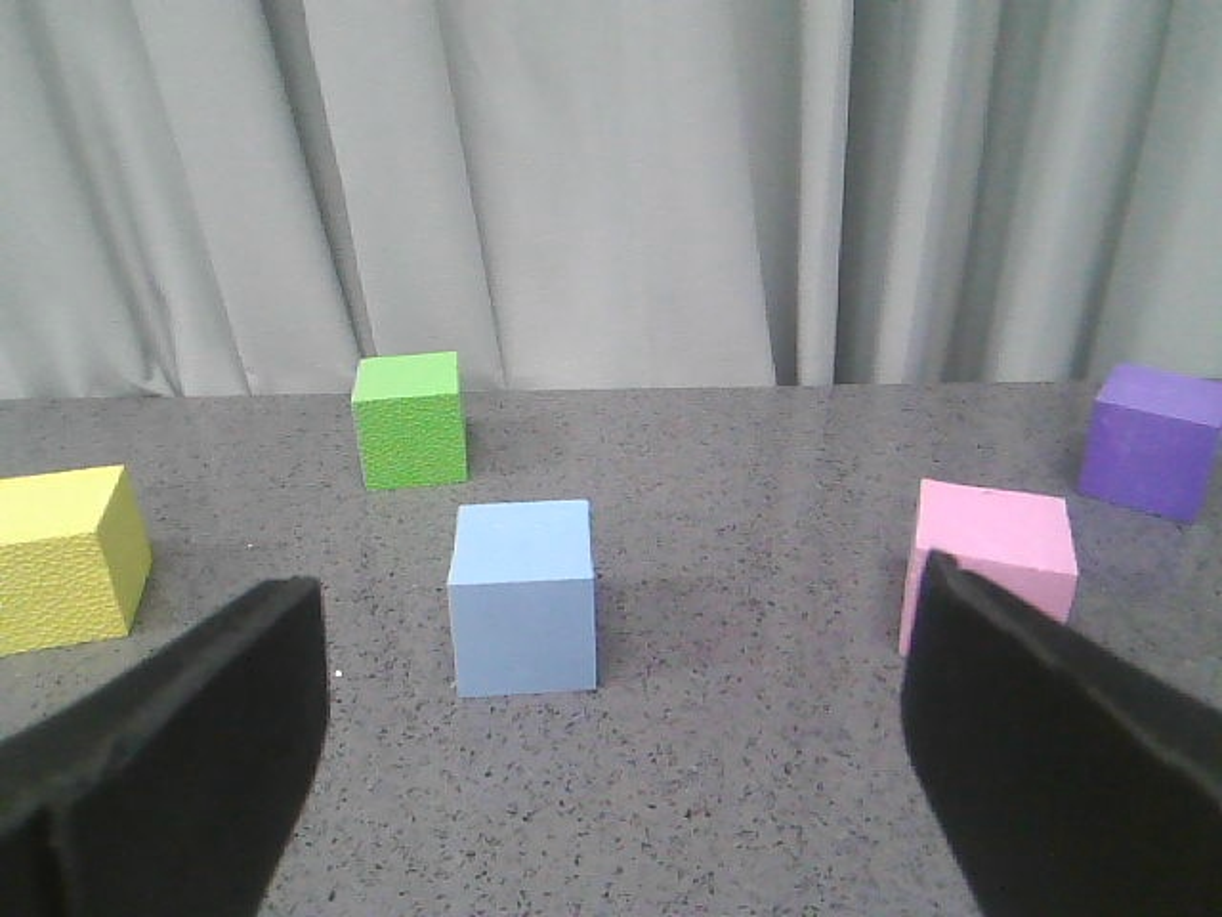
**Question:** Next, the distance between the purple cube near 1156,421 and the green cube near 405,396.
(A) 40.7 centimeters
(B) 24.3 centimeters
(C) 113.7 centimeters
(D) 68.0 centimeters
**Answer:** (A)

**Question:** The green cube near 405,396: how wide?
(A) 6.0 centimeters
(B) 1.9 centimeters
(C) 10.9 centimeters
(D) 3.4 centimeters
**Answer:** (A)

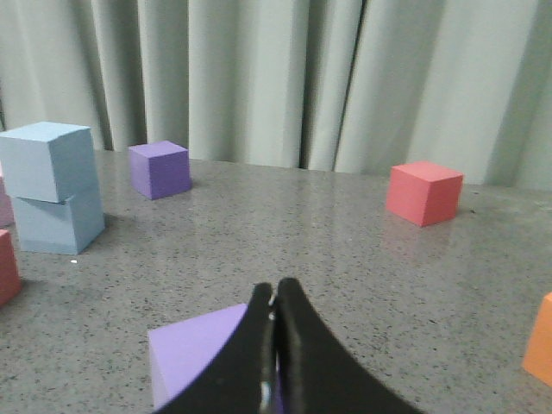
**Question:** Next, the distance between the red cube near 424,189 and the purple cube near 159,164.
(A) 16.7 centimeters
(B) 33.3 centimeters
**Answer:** (B)

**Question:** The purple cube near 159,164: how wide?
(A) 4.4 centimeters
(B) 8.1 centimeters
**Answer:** (B)

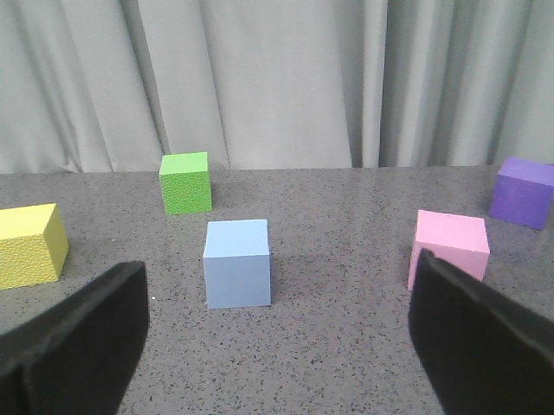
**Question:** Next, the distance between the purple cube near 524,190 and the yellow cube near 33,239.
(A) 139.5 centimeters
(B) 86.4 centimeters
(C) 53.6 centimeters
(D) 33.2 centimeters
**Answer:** (C)

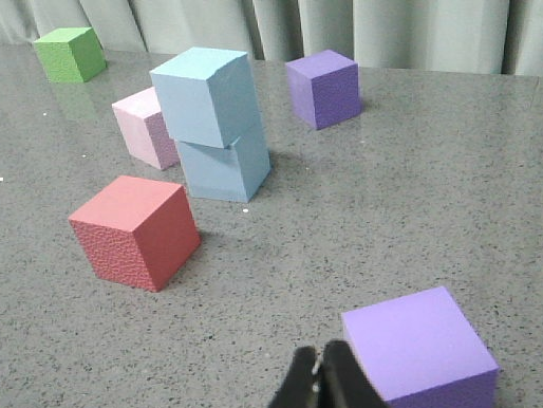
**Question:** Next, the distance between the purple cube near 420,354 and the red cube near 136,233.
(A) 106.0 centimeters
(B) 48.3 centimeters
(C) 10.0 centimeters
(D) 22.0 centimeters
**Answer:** (D)

